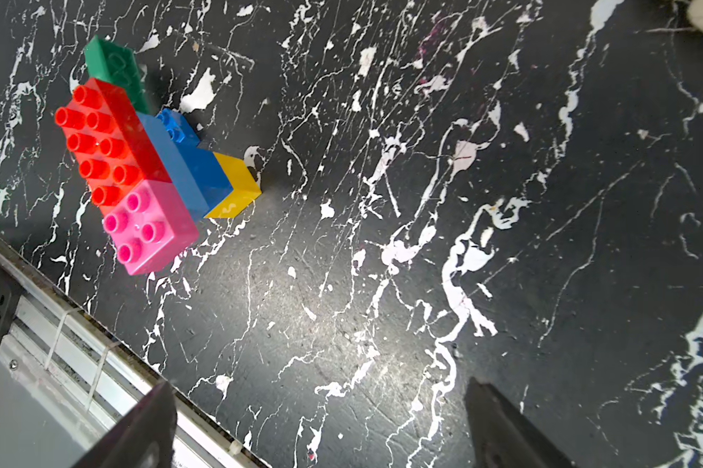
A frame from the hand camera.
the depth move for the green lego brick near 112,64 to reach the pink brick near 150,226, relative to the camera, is closer
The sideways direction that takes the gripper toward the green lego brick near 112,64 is left.
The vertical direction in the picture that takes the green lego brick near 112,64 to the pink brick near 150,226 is down.
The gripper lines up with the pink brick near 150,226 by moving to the left.
